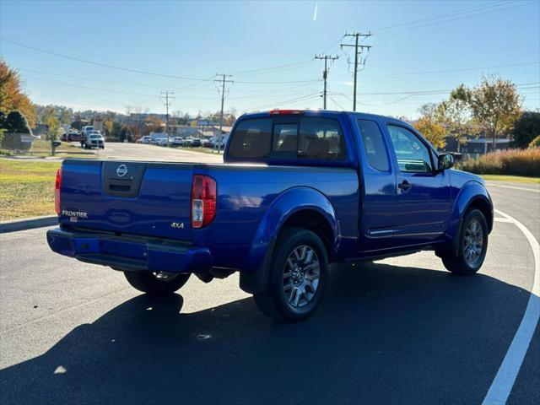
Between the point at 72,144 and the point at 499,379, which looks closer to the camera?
the point at 499,379

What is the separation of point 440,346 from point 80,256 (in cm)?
321

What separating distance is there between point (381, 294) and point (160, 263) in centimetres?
299

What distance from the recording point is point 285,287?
17.5 feet

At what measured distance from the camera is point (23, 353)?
4.49 m

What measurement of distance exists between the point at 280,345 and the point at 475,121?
61306 mm

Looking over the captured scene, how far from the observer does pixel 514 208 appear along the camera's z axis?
55.4 ft

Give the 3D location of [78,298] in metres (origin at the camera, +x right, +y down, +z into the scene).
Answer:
(-2.05, 1.02, 6.14)

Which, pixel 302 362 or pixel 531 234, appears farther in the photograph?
pixel 531 234

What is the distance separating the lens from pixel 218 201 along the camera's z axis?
456 cm

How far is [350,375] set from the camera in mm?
4188

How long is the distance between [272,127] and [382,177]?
1.40m

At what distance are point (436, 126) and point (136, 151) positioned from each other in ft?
117

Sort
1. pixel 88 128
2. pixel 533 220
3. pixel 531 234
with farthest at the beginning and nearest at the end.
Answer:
pixel 88 128 > pixel 533 220 > pixel 531 234

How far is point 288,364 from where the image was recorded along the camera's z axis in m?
4.39

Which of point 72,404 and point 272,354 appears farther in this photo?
point 272,354

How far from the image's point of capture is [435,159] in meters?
7.18

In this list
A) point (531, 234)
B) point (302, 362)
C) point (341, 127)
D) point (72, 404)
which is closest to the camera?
point (72, 404)

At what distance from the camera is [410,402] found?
3.76m

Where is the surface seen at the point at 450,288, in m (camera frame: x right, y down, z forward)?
(2.17, 1.03, 6.87)

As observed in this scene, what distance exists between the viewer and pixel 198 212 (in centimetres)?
453

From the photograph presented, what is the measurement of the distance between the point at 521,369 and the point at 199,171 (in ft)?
9.46

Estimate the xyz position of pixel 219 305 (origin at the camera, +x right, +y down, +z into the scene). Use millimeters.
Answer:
(-523, 1076, 5977)
